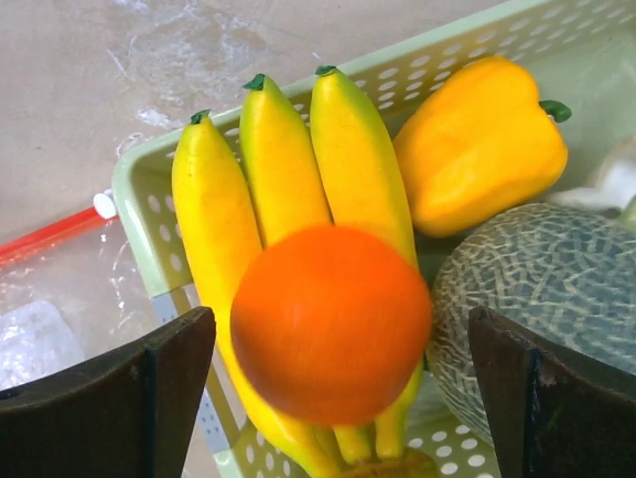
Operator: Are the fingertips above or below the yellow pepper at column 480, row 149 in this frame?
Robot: below
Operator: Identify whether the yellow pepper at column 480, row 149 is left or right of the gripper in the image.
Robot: right
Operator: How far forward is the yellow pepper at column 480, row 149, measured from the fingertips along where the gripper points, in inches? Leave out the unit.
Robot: 3.1
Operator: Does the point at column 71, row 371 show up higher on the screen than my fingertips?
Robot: no
